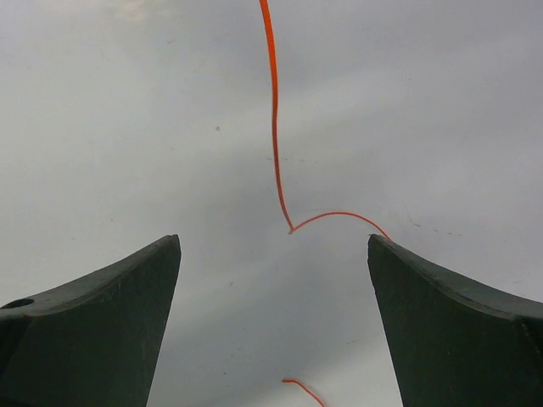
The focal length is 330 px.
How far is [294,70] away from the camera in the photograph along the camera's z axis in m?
0.344

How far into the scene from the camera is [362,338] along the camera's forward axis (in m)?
0.289

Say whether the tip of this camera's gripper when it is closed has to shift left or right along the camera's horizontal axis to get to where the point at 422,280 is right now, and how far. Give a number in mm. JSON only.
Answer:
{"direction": "right", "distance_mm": 43}

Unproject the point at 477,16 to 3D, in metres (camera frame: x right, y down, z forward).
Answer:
(0.246, -0.230, 0.399)

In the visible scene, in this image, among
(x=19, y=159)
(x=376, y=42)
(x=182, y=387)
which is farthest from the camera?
(x=376, y=42)

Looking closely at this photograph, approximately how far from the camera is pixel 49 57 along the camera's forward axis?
0.309 meters

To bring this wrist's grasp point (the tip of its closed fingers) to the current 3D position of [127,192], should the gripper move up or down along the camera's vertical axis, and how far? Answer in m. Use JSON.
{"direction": "up", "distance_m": 0.029}

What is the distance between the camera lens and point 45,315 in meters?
0.065

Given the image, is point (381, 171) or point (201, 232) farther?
point (381, 171)

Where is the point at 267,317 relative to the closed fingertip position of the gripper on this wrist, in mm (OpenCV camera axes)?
(-5, 79, 133)

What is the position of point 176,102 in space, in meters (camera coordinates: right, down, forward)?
(-0.094, -0.099, 0.317)

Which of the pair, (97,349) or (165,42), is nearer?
(97,349)

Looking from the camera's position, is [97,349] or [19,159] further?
[19,159]

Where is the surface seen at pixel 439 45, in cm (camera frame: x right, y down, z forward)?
(19.0, -18.6, 38.0)

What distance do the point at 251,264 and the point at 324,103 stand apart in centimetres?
17.9

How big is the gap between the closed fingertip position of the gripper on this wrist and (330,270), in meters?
0.164

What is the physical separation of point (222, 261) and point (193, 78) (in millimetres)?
181

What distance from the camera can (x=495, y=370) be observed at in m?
0.064

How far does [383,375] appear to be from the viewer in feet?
0.932

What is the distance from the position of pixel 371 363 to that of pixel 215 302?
14.5 centimetres

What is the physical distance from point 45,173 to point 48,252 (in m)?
0.069

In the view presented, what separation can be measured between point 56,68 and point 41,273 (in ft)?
0.620

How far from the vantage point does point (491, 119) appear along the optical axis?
366 millimetres

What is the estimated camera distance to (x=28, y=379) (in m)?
0.062

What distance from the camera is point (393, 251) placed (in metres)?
0.119

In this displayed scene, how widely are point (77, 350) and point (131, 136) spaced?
263 millimetres

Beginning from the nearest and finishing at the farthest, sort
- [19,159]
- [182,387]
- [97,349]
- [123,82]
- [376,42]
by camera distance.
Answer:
[97,349]
[182,387]
[19,159]
[123,82]
[376,42]
